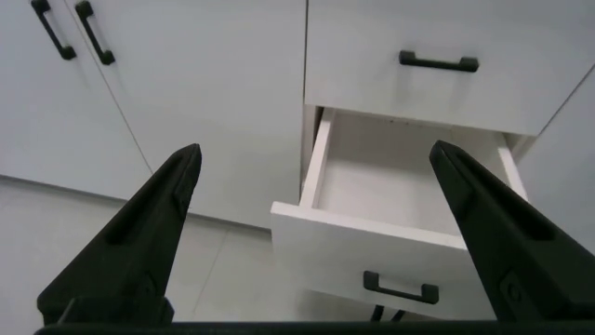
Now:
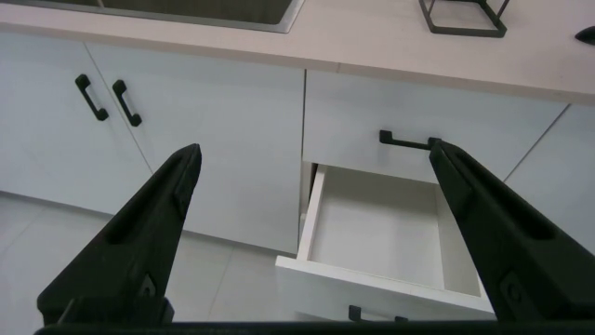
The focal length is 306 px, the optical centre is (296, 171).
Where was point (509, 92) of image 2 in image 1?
out of view
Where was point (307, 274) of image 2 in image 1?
[311, 223]
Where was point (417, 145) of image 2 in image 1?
[447, 65]
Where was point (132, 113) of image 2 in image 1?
[103, 50]
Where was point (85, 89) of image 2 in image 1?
[44, 15]
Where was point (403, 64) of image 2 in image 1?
out of view
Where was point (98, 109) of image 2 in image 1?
[63, 45]
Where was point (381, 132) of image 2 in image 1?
[402, 52]
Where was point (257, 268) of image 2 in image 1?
[252, 253]
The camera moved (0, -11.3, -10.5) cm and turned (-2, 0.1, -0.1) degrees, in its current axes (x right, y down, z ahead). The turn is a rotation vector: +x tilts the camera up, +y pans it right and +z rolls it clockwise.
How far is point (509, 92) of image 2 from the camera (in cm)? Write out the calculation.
In image 1: out of view, so can't triangulate
Estimated depth ≈ 41.0 cm
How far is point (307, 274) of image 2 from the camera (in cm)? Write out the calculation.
In image 1: (311, 223)
Lens distortion: small
With the camera's turn undone = (311, 223) rotated by (2, -0.1, 0.1) degrees = (310, 212)
Parallax in y = 212 − 274 = -62 px
Pixels from centre = 212 − 171 = 41 px
Depth = (focal length × move down − pixels from centre × move ahead) ÷ parallax = (306 × (-11.3) − 41 × (-10.5)) ÷ (-62) = (-3457.8 − (-430.5)) ÷ (-62) = -3027.3 ÷ (-62) = 48.8 cm
